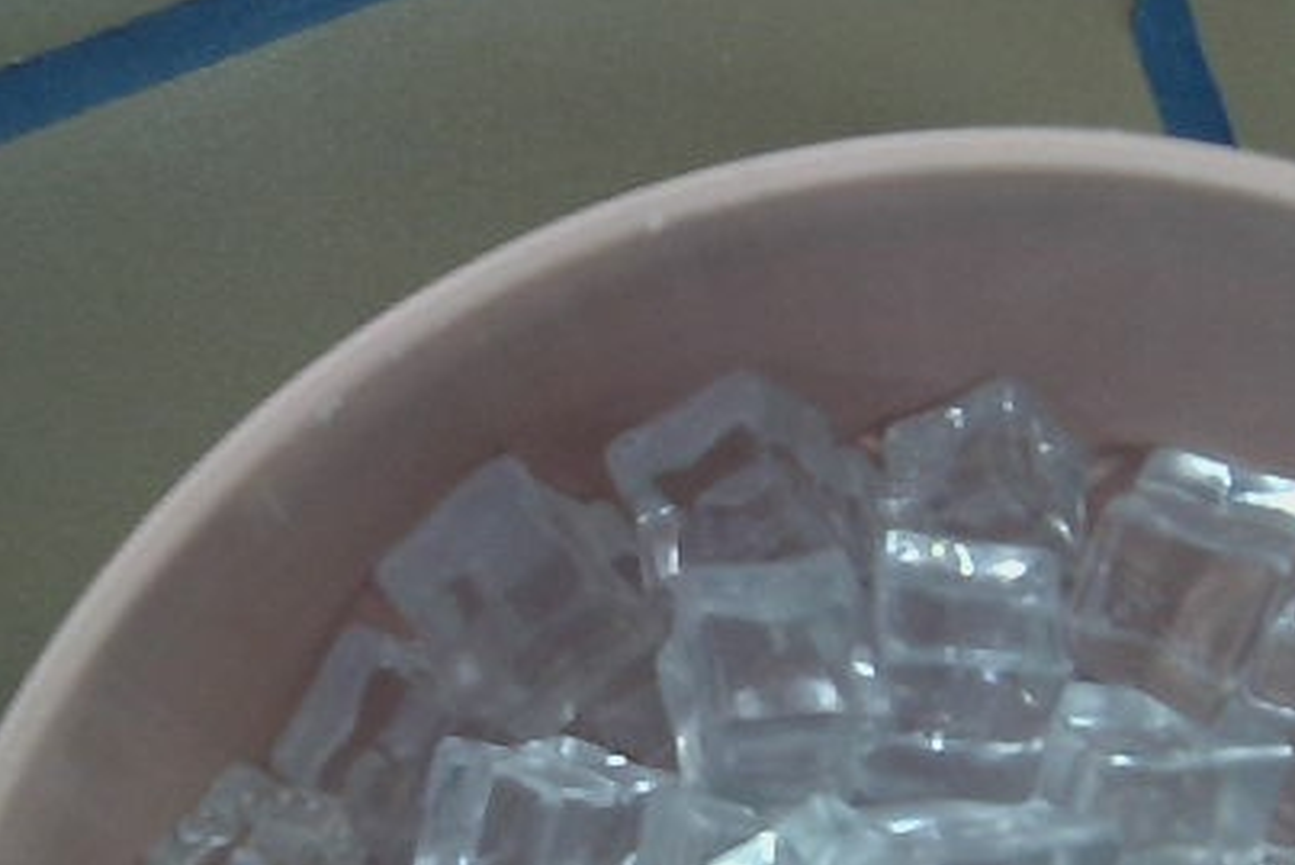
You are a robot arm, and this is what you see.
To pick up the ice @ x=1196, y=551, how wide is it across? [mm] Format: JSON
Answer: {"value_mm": 22}
